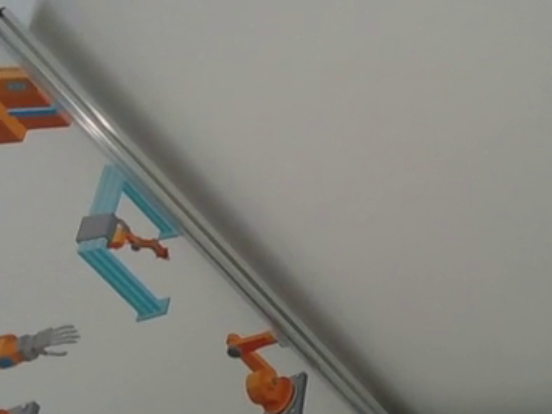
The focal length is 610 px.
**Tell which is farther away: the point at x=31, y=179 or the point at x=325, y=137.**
The point at x=31, y=179

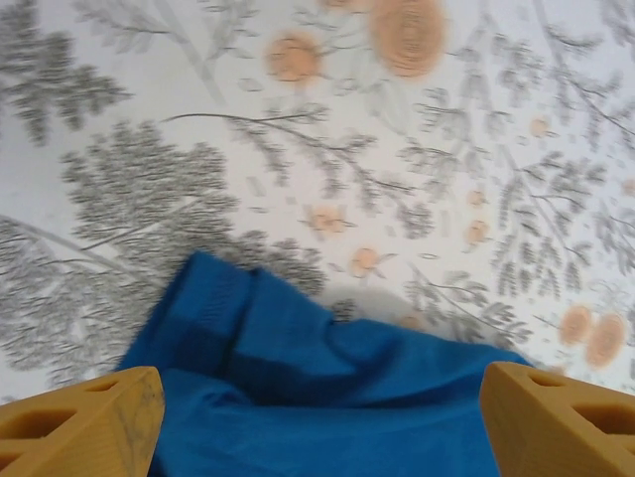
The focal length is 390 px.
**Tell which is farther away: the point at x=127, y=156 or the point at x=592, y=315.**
The point at x=592, y=315

